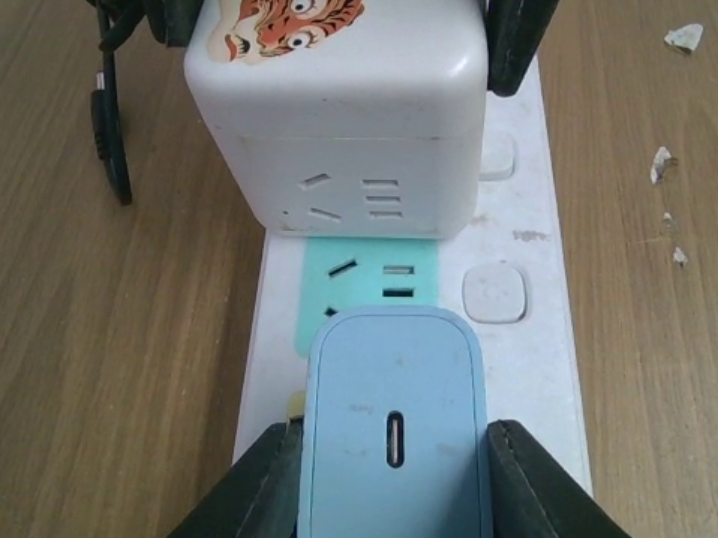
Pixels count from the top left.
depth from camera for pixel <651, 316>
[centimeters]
16.7 centimeters
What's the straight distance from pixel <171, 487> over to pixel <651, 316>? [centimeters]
14.1 centimeters
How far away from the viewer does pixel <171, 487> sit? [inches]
6.2 inches
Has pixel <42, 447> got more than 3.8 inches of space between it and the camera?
yep
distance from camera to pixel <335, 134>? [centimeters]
11.0 centimeters
